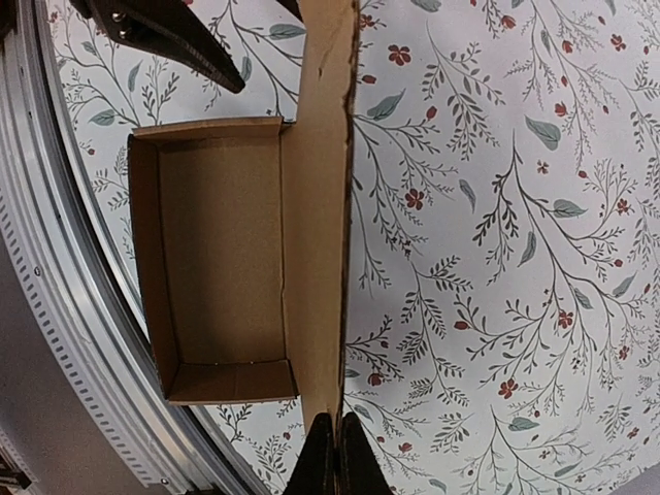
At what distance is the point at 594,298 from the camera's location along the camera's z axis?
0.235 meters

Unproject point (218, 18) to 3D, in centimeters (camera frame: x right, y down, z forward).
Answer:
(-8.9, -17.9, 22.8)

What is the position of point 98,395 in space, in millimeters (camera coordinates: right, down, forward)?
(-257, 165, 305)

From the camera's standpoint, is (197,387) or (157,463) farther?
(157,463)

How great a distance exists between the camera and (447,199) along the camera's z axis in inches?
9.30

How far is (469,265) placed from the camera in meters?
0.243

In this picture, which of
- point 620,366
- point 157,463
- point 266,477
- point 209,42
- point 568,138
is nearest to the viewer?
point 266,477

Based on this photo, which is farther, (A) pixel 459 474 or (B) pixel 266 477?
(A) pixel 459 474

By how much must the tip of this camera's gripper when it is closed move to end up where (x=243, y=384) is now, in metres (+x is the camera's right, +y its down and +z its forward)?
(-0.065, 0.048, 0.145)

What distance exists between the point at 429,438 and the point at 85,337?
0.351 m

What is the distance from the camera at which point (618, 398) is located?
0.248m

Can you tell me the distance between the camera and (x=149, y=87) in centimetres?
24.3

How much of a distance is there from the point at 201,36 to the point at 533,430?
14.96 inches

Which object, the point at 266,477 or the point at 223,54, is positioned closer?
the point at 266,477

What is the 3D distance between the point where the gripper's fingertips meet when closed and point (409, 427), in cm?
21.7

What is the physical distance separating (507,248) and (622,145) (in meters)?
0.138

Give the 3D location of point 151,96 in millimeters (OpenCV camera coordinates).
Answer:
(-147, -122, 244)

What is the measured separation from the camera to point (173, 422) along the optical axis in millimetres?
300

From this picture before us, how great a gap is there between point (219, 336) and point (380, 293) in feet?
0.418

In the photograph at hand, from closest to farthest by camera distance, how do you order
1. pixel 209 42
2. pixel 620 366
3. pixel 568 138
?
pixel 209 42 < pixel 568 138 < pixel 620 366

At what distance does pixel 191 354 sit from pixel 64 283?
0.171 metres

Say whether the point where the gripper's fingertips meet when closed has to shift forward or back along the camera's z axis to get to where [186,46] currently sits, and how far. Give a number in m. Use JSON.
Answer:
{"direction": "forward", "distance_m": 0.023}

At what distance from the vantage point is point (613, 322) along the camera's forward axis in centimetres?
23.7

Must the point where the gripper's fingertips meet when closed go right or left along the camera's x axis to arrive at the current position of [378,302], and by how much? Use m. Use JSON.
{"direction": "right", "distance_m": 0.033}

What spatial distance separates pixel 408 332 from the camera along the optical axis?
25.6 cm

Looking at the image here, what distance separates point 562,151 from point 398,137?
5.05 inches

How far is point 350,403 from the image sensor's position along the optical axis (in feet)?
0.899
